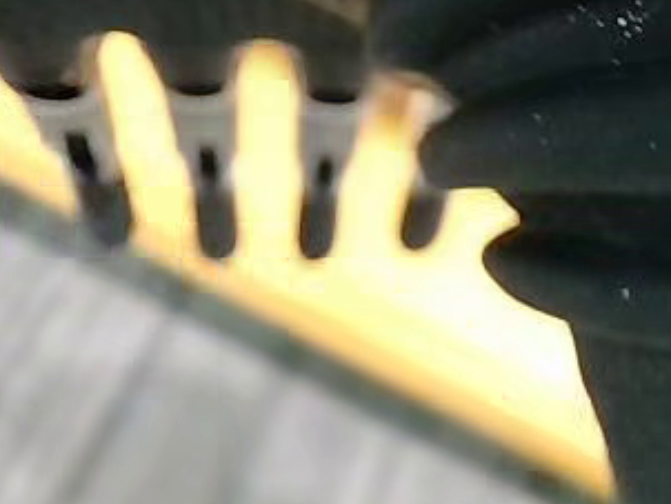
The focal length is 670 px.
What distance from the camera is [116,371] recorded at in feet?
1.802

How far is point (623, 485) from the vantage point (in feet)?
0.245

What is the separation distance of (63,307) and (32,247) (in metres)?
0.063

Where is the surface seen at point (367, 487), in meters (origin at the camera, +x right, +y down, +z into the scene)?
(0.030, 0.210, 0.587)

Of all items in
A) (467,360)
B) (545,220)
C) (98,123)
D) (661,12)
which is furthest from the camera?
(467,360)

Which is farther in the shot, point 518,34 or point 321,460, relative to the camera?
point 321,460

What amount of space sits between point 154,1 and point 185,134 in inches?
1.59

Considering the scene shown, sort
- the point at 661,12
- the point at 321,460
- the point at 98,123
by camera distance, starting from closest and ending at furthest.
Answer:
the point at 661,12 → the point at 98,123 → the point at 321,460

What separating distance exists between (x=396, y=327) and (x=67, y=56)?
366mm

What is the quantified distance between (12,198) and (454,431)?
0.465m

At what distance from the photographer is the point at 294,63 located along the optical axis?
0.108m

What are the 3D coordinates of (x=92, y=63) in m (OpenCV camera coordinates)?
(-0.038, -0.029, 0.107)

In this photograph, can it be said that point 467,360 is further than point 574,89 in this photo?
Yes

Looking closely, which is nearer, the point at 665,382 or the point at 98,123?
the point at 665,382

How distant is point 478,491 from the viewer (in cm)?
62.9

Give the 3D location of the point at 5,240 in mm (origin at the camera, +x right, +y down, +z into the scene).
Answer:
(-289, -12, 569)

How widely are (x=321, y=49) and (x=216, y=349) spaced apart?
0.515 m

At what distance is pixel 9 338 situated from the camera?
52.8 centimetres

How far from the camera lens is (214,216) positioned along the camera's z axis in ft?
0.524

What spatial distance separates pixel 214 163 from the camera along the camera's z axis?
14.3 cm

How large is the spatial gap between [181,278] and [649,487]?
57.2cm

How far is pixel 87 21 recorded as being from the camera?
9.5cm

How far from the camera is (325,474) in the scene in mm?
578
